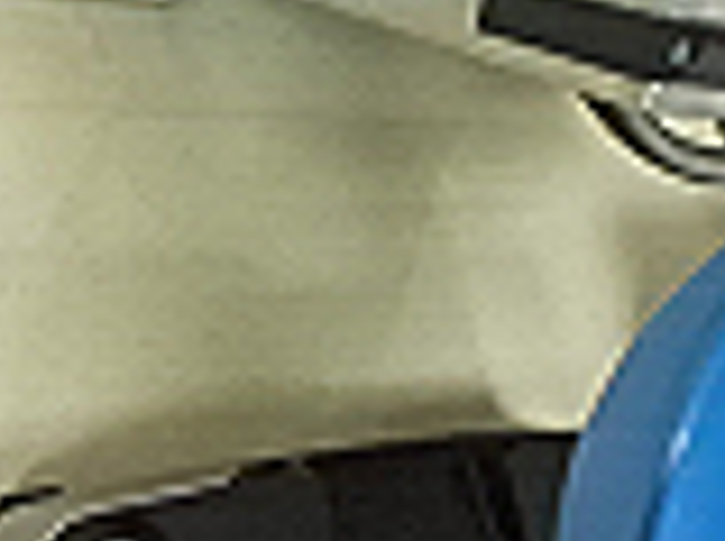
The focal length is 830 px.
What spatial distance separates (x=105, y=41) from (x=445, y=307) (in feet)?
1.762

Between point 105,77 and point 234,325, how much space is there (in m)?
0.327

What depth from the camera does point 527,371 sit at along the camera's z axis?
1.152 m

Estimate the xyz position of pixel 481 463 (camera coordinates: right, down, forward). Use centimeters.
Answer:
(11.4, 18.4, 78.9)

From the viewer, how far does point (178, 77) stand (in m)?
1.033

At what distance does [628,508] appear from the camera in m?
0.128

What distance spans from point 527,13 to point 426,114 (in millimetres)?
719

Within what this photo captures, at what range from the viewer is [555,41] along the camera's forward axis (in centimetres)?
47.7

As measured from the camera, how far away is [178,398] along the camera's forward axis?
3.030 feet

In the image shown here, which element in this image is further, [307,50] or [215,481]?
[307,50]

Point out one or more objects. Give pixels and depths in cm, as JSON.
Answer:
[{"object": "pale floor", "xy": [105, 270], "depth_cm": 92.9}]

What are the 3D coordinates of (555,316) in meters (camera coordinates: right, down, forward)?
(0.282, 0.067, 1.198)

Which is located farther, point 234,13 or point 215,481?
point 234,13

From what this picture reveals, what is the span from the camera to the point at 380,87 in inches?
46.21

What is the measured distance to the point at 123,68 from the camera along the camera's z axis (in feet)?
3.295

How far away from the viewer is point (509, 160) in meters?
1.243

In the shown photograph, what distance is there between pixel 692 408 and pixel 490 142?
45.10 inches

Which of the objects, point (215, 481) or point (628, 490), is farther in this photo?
point (215, 481)
